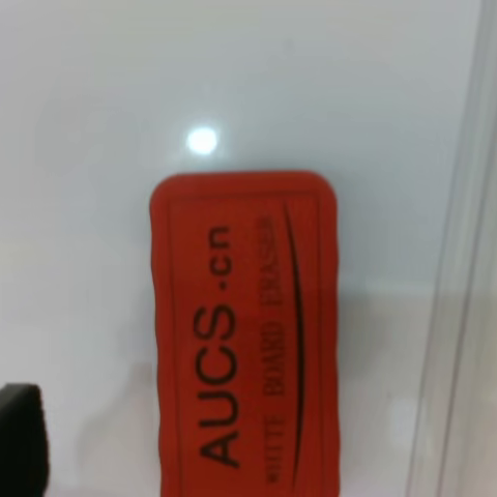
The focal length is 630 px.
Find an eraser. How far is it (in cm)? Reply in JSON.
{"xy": [244, 247], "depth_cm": 20.4}
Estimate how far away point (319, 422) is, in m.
0.21
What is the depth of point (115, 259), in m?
0.22
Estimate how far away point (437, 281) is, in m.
0.23
